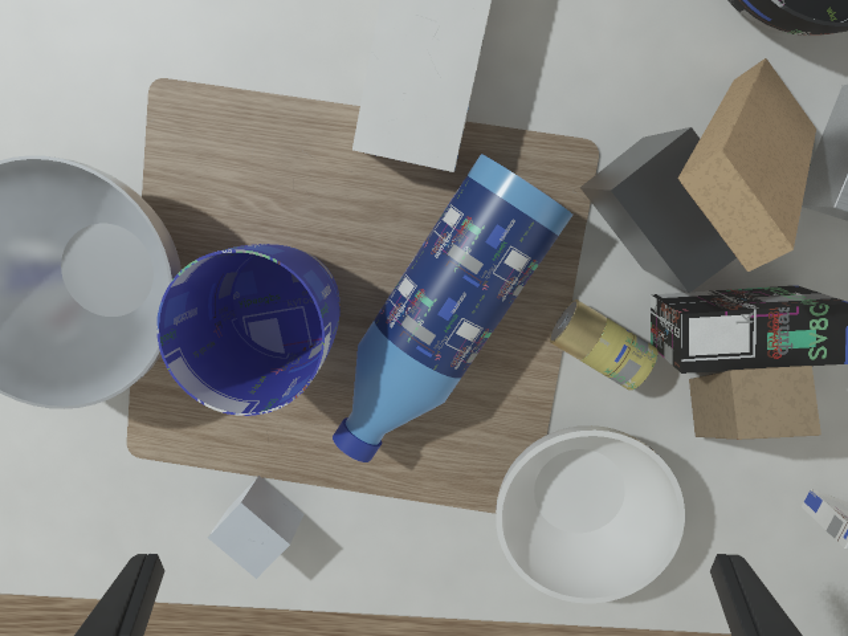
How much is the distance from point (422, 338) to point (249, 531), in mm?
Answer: 182
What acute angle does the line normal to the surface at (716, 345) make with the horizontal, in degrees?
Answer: 90
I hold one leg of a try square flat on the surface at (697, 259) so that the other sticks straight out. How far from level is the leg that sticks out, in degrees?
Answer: 90
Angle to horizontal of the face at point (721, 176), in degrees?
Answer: 33
